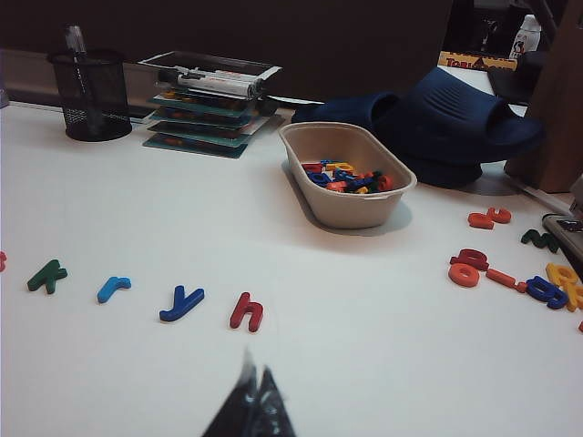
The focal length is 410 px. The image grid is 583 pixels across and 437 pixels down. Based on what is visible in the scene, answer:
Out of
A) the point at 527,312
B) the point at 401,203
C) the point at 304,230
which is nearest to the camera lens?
the point at 527,312

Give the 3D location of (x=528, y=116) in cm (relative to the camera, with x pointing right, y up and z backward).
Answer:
(28.1, 12.3, -50.5)

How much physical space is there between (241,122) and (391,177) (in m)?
0.224

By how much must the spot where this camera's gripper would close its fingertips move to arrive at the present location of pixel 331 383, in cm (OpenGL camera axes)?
(3.0, -6.6, -16.1)

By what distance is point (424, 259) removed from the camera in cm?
37.6

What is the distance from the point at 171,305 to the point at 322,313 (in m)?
0.111

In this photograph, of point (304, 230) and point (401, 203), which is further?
point (401, 203)

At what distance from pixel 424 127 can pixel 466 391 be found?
30.6cm

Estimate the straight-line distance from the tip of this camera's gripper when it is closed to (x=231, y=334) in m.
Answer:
0.197

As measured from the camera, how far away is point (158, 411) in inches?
9.20

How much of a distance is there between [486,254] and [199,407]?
0.288 metres

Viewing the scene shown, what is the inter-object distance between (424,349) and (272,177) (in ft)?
0.903

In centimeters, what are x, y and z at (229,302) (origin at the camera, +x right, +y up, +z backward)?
(-5.1, -6.4, -31.0)

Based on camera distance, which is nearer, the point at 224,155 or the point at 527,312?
the point at 527,312

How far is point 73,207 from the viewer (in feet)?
1.329

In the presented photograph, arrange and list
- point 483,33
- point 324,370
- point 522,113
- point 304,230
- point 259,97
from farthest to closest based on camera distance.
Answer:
point 483,33
point 522,113
point 259,97
point 304,230
point 324,370

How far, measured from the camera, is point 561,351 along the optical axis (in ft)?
0.962

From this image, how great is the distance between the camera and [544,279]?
0.363 m

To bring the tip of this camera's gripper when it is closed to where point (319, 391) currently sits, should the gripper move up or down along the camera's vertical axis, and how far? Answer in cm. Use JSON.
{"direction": "down", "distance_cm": 6.9}

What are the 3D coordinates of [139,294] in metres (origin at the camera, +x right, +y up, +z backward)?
(-0.117, -0.058, -0.310)

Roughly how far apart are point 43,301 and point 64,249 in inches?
2.47

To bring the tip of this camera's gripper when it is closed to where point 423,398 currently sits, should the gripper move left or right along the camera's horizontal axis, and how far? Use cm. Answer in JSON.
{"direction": "right", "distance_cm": 8.6}

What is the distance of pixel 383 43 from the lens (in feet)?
2.045

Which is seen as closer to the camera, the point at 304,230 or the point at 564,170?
the point at 304,230

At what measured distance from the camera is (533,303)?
0.335 meters

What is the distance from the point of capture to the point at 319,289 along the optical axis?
12.96 inches

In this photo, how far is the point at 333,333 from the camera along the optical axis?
0.958 ft
